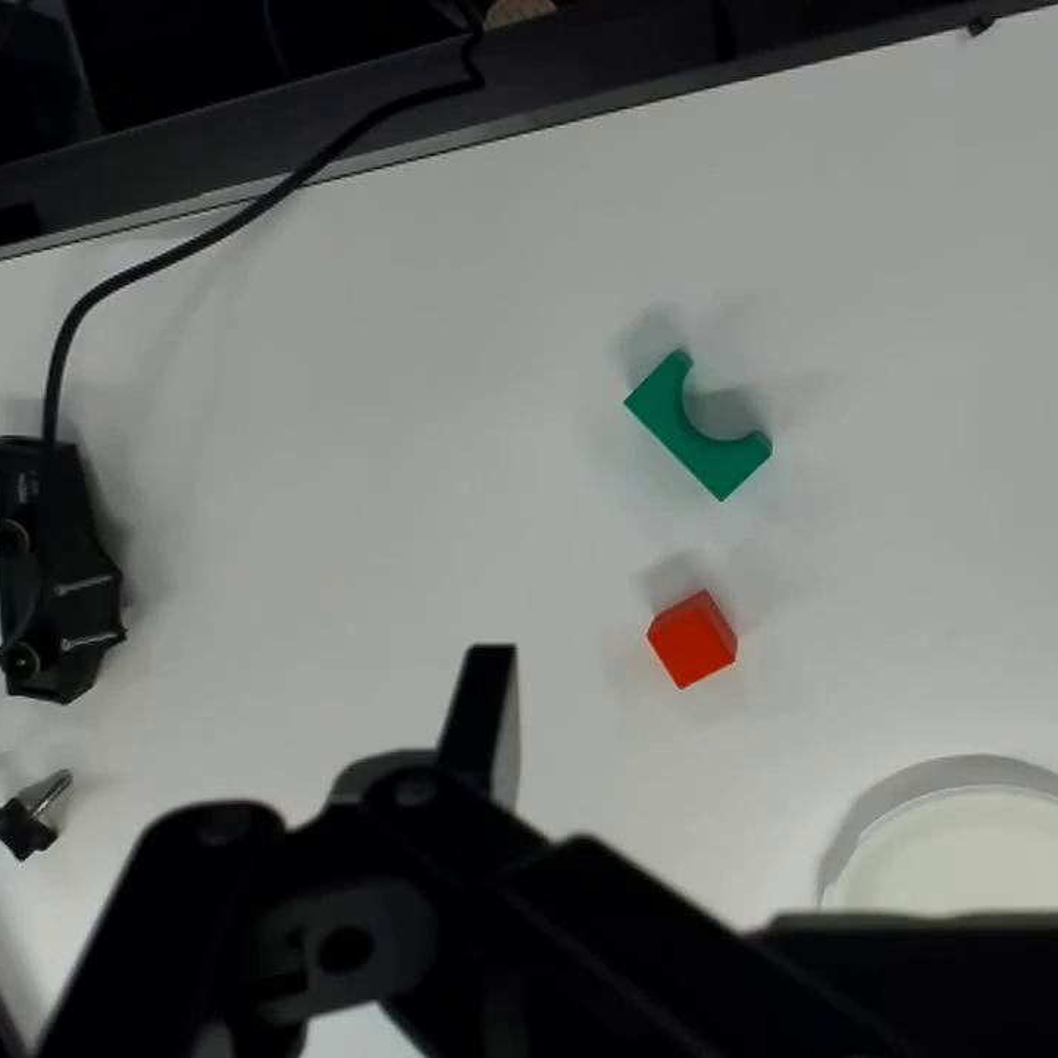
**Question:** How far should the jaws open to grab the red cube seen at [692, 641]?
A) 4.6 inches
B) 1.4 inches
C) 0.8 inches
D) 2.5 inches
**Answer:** B

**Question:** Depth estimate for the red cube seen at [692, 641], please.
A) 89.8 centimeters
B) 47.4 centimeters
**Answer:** B

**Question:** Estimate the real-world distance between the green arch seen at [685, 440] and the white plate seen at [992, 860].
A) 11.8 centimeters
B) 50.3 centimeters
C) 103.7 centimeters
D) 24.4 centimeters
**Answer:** D

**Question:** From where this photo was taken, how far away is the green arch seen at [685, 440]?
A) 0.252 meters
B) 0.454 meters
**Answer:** B

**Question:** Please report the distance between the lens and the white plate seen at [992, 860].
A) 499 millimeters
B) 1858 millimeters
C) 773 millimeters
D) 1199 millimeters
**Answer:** A

